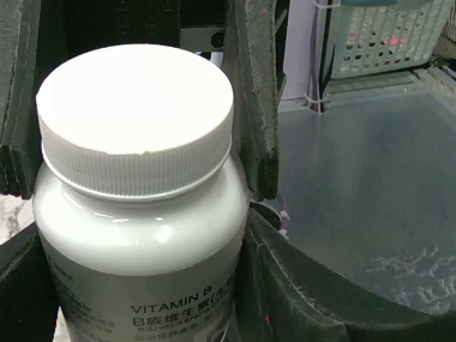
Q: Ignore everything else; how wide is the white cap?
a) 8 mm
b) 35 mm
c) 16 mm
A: b
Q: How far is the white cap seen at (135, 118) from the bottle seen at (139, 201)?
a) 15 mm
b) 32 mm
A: a
